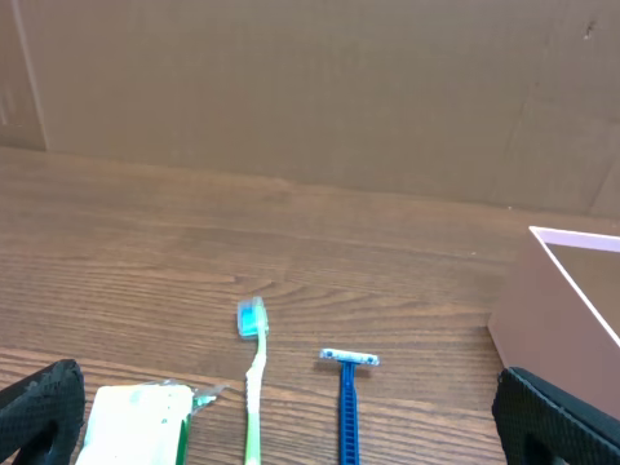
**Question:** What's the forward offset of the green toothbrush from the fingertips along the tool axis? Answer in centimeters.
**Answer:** 20.4 centimetres

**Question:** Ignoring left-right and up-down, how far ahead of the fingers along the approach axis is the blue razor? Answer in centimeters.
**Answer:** 16.8 centimetres

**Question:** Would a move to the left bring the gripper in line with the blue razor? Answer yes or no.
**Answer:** No

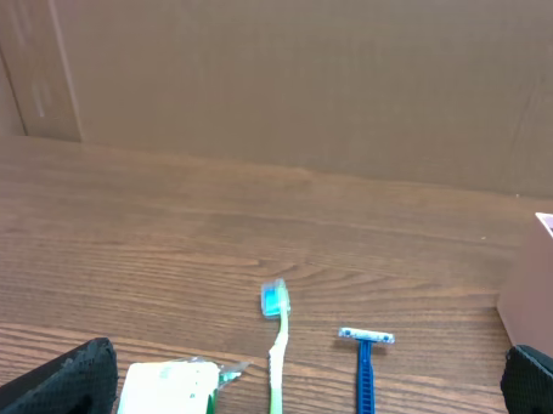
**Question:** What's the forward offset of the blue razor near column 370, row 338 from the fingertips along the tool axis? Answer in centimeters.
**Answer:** 16.8 centimetres

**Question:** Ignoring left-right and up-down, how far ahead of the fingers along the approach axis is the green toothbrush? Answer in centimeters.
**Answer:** 20.4 centimetres

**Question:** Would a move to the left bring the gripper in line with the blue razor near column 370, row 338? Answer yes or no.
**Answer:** No

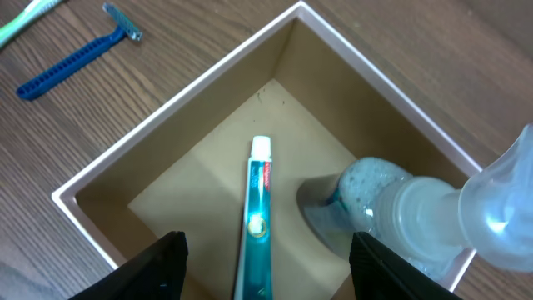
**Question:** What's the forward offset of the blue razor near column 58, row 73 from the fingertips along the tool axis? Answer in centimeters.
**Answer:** 16.9 centimetres

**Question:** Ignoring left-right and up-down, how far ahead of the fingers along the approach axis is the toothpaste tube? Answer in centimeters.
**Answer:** 7.6 centimetres

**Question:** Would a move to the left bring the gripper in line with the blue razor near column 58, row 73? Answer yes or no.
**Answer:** Yes

